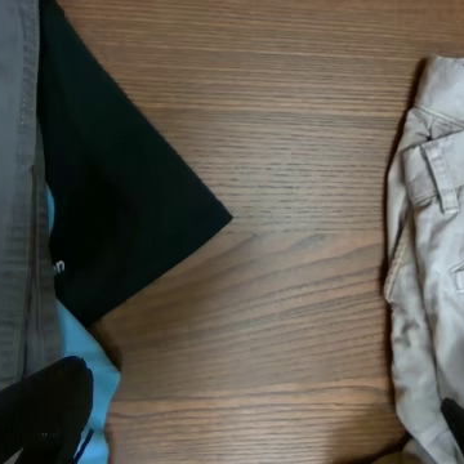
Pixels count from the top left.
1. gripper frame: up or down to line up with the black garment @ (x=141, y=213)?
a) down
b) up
a
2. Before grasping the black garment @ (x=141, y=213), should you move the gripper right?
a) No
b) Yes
a
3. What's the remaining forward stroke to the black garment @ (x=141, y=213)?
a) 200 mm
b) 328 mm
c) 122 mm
a
